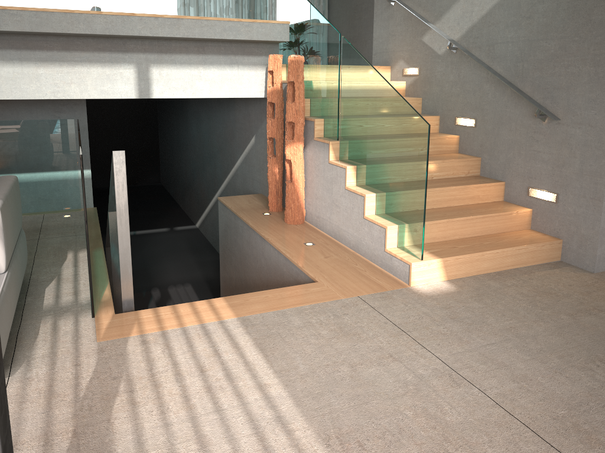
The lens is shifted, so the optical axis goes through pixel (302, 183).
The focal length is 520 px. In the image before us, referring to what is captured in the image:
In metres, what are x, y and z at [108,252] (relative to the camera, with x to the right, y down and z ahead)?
(-2.04, 0.73, 5.48)

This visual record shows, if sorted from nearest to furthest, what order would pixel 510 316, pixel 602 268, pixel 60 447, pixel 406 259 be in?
pixel 60 447 → pixel 510 316 → pixel 406 259 → pixel 602 268

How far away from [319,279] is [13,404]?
201 centimetres

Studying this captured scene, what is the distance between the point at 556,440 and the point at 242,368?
55.0 inches

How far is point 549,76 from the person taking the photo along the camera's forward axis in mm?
4123

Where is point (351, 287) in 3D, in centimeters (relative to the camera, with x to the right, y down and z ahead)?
(34, 72, 357)

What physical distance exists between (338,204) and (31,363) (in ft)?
8.70

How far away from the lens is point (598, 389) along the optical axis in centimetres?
242

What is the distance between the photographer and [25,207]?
17.5 feet

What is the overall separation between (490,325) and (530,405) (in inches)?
30.2

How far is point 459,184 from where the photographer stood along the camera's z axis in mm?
4503

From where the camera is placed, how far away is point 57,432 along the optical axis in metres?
2.09

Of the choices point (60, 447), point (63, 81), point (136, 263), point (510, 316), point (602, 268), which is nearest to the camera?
point (60, 447)

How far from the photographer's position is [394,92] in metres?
3.77

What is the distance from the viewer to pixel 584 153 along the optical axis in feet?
12.7

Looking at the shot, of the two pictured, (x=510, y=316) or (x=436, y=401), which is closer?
(x=436, y=401)

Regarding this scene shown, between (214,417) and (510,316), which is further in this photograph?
(510,316)

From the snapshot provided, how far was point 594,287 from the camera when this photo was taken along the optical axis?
3.61 meters

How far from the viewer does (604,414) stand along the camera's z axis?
223 cm

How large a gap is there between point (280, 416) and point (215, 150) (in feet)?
21.7

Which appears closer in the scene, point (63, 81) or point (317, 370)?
point (317, 370)

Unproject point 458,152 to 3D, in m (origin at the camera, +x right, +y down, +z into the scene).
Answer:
(1.54, -0.30, 5.17)

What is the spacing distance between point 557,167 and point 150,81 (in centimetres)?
374
